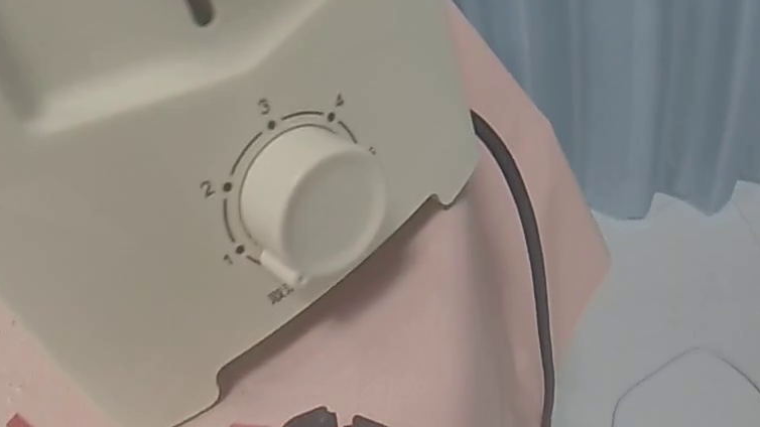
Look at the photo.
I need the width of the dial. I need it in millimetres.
29 mm
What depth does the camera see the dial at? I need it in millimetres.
98 mm
